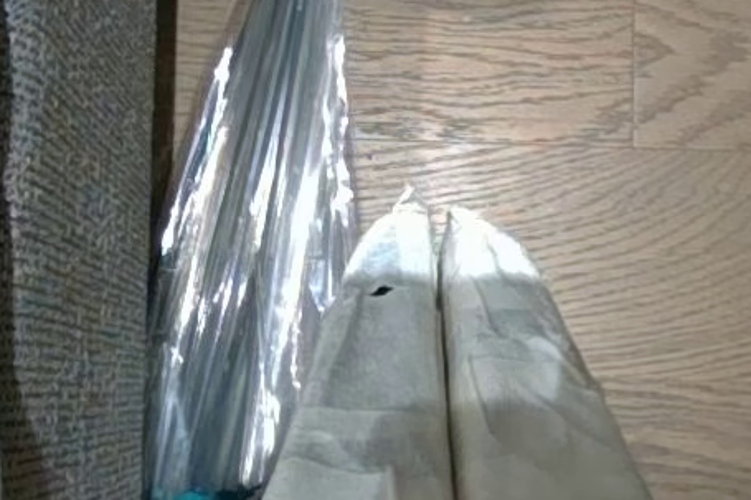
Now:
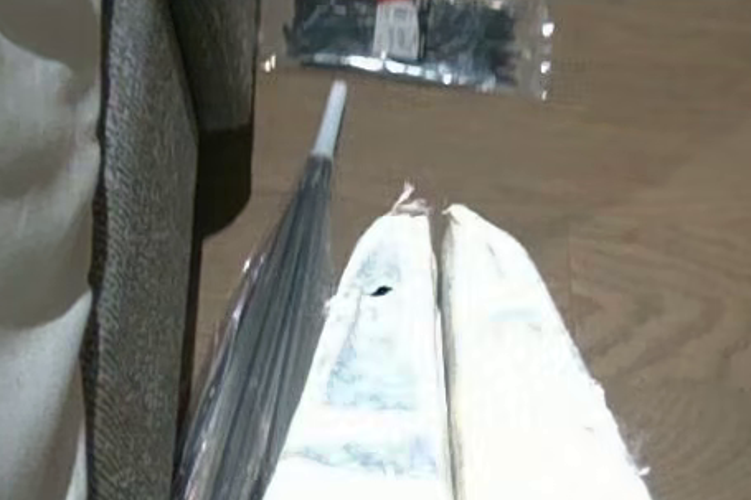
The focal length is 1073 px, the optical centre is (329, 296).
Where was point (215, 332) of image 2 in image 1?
[200, 87]
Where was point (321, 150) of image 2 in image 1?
out of view
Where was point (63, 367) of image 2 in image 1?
out of view
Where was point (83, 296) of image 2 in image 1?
out of view
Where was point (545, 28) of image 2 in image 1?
out of view
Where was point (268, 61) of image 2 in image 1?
out of view
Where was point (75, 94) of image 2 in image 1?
out of view
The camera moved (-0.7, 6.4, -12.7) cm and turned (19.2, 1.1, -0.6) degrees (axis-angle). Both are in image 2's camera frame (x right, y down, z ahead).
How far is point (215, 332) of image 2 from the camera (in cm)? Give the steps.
Same point in image 1: (200, 87)
Lens distortion: small
Without the rotation = (200, 87) rotated by (-19.2, -1.1, 0.6) degrees = (180, 449)
Disparity in y = 449 − 332 = 117 px
Pixels from centre = 449 − 296 = 153 px
Depth = (focal length × move down − pixels from centre × move ahead) ÷ disparity = (1073 × 6.4 − 153 × (-12.7)) ÷ 117 = (6867.2 − (-1943.1)) ÷ 117 = 8810.3 ÷ 117 = 75.3 cm
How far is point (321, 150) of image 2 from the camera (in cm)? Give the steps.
Same point in image 1: out of view, so can't triangulate
Depth ≈ 79.7 cm
